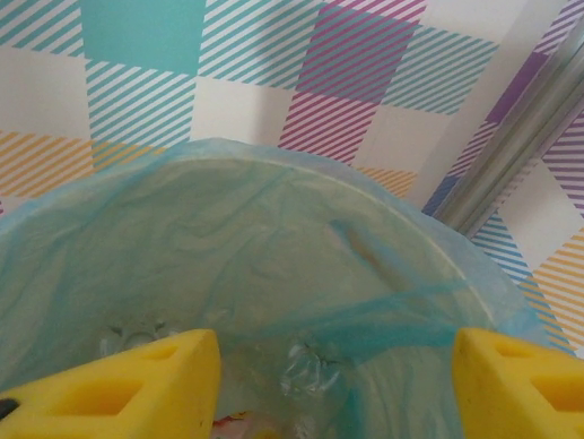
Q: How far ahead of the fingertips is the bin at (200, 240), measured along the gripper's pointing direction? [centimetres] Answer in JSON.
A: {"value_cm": 18.3}
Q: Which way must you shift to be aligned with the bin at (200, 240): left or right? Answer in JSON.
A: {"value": "left"}
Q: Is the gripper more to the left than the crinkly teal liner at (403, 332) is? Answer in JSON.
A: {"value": true}
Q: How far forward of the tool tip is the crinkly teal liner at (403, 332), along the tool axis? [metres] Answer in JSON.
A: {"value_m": 0.152}
